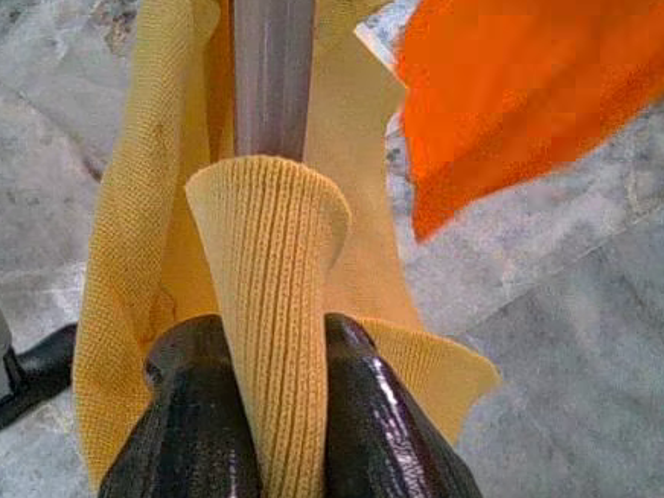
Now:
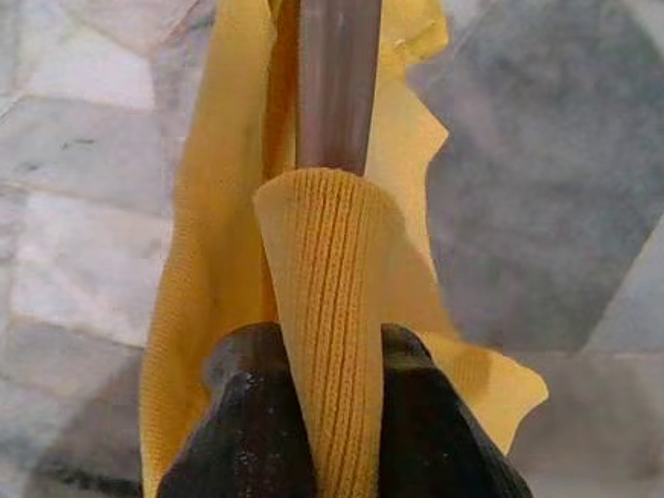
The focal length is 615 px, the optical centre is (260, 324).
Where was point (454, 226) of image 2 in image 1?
[529, 396]
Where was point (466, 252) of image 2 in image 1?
[531, 422]
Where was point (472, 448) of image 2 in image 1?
on the gripper
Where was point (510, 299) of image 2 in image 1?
[556, 478]
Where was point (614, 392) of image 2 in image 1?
out of view
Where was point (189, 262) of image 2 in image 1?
moved
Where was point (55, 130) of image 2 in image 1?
hidden
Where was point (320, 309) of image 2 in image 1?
moved
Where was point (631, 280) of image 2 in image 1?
out of view
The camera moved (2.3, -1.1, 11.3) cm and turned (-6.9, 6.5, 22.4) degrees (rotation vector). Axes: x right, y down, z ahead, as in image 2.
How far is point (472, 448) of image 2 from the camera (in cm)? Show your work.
Match in image 1: it moves with the camera, so can't triangulate
Depth ≈ 6.1 cm
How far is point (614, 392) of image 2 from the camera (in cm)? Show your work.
Match in image 1: out of view, so can't triangulate
Depth ≈ 69.0 cm
